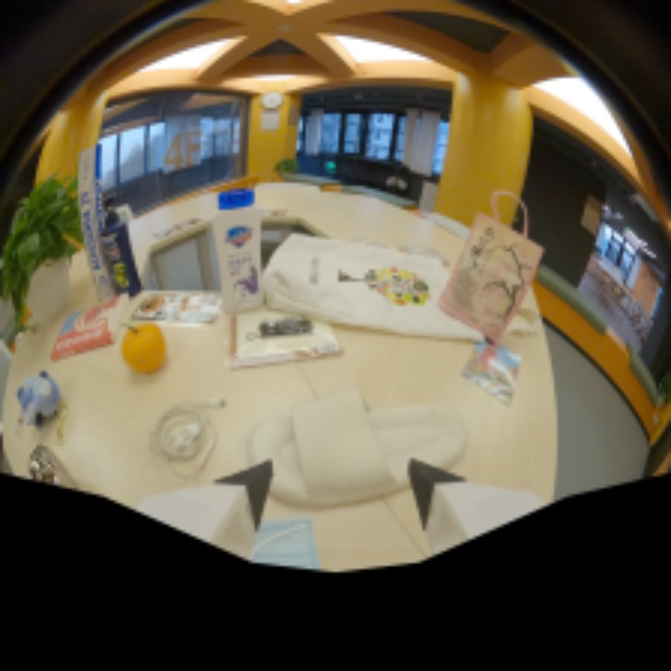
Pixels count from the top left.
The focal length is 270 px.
Operator: Does the pale table @ <504, 444> fall at a range of less than 64 cm from the camera? (yes/no)
Robot: yes
Operator: How much distance separates the camera from the tall white bottle @ <241, 253>?
Robot: Its depth is about 36.2 cm.
Operator: In this picture, how far from the camera is the magazine @ <280, 339>?
Robot: That's 37.9 cm.
Operator: please estimate depth for the white slipper @ <342, 444>
Robot: Close to 23.1 cm.
Operator: The folded white shirt @ <360, 286> vs the paper bag @ <489, 277>: is the first one farther from the camera? (yes/no)
Robot: yes
Operator: How far off is the spot at <375, 459> from whoever took this picture?
Robot: Around 22.2 cm.
Operator: Looking at this photo, what's the depth of the spot at <280, 477>?
Robot: Looks like 21.9 cm.
